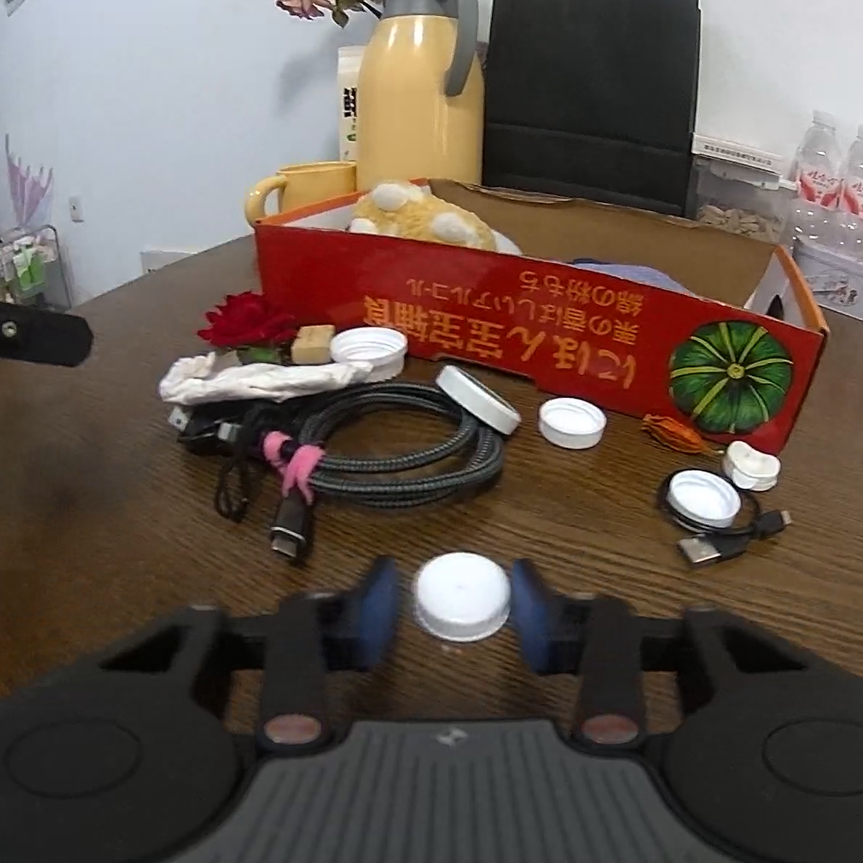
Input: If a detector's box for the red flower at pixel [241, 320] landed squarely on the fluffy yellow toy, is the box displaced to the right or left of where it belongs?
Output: Right.
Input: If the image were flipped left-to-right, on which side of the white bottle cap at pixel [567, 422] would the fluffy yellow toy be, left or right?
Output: Right.
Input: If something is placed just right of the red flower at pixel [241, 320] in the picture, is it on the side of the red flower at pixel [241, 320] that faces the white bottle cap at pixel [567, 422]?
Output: Yes.
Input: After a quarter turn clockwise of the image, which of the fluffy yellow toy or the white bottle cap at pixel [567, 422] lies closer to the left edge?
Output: The white bottle cap.
